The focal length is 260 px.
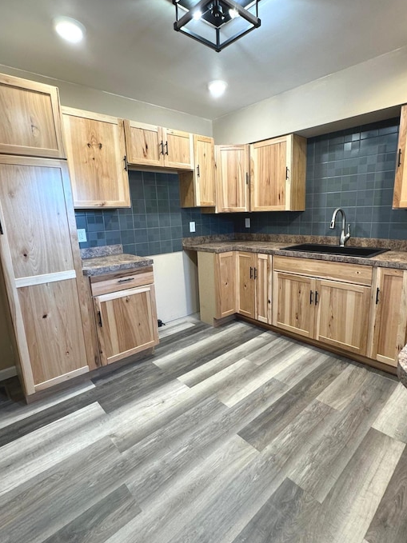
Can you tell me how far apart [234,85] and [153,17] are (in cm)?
107

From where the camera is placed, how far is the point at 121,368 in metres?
2.45

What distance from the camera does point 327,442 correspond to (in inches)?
58.8

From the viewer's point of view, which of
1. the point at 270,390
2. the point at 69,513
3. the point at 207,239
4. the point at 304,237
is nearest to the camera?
the point at 69,513

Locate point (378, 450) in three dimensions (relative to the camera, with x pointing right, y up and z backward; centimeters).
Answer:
(98, -99, -141)

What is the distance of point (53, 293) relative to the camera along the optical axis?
201 centimetres

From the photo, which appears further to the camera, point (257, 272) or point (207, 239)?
point (207, 239)

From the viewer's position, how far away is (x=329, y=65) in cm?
206

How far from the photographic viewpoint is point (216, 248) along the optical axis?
297cm

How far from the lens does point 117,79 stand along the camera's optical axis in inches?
90.7

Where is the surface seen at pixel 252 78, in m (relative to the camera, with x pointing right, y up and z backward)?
(0.45, 1.74, -2.30)

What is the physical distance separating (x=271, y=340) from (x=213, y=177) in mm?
1964

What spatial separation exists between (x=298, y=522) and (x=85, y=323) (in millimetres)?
1819

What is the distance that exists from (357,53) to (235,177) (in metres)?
1.55

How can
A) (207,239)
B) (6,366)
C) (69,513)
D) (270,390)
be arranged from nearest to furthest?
(69,513) < (270,390) < (6,366) < (207,239)

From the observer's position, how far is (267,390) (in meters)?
1.95

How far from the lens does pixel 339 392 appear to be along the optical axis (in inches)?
74.3

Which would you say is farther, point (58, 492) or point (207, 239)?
point (207, 239)

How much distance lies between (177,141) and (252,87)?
0.90m

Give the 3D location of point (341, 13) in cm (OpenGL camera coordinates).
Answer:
(84, 156, -150)

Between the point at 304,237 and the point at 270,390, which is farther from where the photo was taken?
the point at 304,237

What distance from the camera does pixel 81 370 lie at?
2.19 metres

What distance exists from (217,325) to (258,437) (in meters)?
1.63
